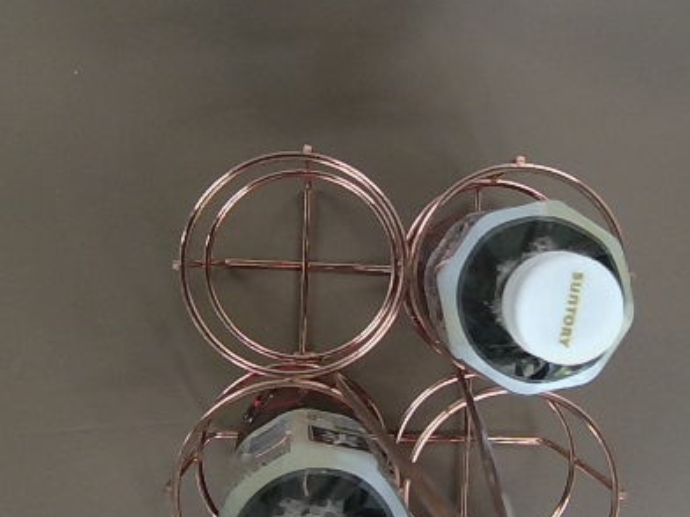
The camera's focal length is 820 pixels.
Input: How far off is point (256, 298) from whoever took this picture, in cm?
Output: Around 42.6 centimetres.
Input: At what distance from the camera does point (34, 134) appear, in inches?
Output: Around 16.7 inches.
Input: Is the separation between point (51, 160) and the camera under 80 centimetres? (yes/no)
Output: Yes.
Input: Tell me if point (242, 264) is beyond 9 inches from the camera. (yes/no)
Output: Yes.
